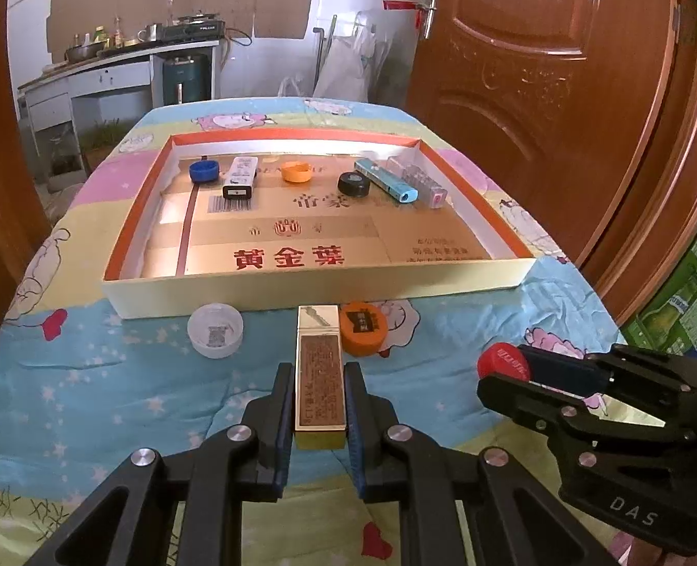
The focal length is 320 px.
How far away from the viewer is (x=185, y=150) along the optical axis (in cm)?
29.5

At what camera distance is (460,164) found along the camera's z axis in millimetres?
434

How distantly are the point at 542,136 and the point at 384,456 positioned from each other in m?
0.722

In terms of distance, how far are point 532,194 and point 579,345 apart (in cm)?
51.6

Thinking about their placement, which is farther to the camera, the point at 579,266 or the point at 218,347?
the point at 579,266

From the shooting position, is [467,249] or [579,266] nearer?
[467,249]

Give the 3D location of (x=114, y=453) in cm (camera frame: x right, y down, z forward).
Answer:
(-10.8, 8.1, 10.2)

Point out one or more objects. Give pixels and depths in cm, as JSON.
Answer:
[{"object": "orange cap", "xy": [364, 328], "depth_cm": 17.2}, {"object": "slim gold rectangular lighter", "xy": [319, 373], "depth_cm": 11.2}, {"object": "shallow orange-rimmed cardboard tray", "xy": [324, 286], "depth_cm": 17.9}]

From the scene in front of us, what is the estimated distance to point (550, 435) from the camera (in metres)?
0.100

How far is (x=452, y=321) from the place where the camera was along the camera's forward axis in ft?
0.657

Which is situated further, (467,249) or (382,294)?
(467,249)

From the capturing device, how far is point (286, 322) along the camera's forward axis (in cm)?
17.9

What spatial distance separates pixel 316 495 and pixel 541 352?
0.134 m

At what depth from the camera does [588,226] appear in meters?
0.482

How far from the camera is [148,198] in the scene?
0.212 meters

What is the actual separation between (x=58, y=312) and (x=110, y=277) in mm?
60

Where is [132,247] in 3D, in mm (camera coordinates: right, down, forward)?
(-144, -25, 176)

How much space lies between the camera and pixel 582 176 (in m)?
0.470
